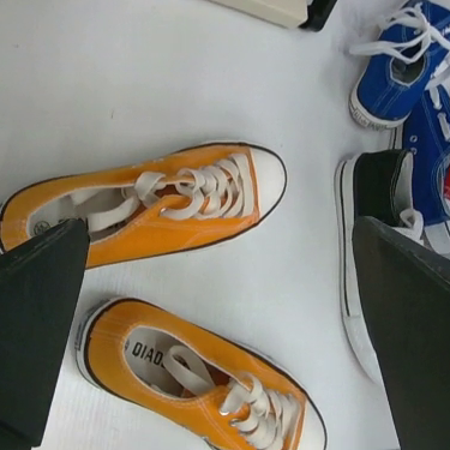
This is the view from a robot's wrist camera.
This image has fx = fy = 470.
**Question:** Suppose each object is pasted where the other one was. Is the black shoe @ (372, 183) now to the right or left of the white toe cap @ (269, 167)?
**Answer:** Left

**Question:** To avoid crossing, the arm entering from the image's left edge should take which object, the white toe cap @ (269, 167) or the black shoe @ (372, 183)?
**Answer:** The white toe cap

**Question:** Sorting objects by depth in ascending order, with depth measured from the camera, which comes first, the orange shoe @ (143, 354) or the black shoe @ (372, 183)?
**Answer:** The orange shoe

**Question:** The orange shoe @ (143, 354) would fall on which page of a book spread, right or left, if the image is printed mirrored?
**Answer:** Right

